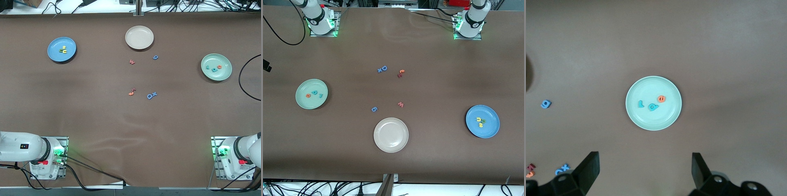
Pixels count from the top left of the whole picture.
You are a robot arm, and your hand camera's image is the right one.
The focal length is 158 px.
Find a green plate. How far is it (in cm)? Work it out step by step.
Location: (648, 121)
Edge pixels: (625, 103), (682, 103)
Apparent span = 682 - 625 = 57 px
Real span: about 20.0 cm
Distance = focal length * real span / apparent span = 158 * 20.0 / 57 = 55.4 cm
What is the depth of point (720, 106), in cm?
59.1
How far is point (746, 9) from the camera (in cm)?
52.8
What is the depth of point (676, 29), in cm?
53.7
